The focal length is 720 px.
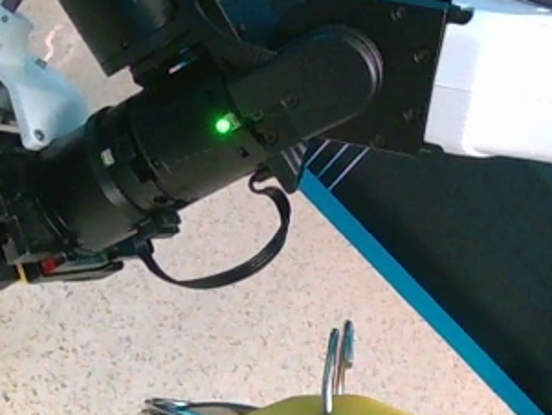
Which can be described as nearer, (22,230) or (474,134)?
(474,134)

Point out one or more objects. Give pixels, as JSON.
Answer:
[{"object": "keyring", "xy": [334, 370]}]

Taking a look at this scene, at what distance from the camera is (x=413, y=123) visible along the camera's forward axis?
264 millimetres

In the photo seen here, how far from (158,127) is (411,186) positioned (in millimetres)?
478

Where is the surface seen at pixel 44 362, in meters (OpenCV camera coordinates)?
(-0.132, 0.088, 0.421)

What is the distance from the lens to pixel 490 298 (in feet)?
2.393

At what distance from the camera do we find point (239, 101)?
270 mm

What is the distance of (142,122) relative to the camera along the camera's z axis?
0.991ft

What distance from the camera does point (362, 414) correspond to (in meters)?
0.084

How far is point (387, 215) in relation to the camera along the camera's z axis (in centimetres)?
75.7

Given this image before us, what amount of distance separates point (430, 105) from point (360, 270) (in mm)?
445

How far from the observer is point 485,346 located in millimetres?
745

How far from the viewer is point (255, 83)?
0.866ft

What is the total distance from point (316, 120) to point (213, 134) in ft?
0.152

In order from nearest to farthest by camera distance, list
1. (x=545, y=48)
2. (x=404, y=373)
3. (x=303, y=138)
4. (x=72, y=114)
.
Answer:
(x=545, y=48)
(x=303, y=138)
(x=72, y=114)
(x=404, y=373)

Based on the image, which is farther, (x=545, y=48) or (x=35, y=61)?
(x=35, y=61)

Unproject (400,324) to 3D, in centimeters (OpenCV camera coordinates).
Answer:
(11.7, 10.8, 66.9)

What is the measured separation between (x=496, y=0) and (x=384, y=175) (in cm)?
48.5
